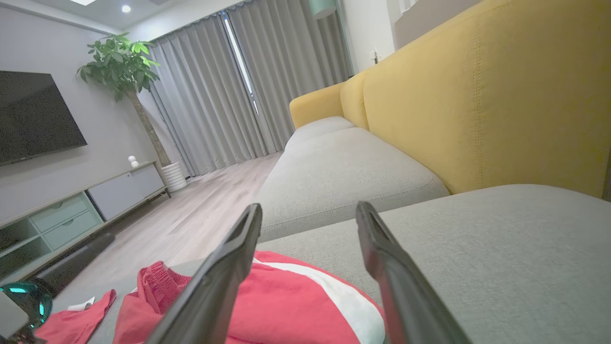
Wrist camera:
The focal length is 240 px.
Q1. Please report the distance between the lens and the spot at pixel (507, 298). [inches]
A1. about 8.3 in

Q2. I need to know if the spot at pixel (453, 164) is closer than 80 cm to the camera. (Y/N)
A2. Y

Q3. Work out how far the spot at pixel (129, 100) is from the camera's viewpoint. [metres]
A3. about 3.032 m

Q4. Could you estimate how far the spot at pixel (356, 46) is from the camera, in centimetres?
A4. about 260.0 cm

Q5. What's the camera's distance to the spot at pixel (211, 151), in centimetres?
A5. about 373.5 cm

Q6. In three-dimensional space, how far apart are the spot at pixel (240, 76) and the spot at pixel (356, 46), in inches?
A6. about 66.1 in

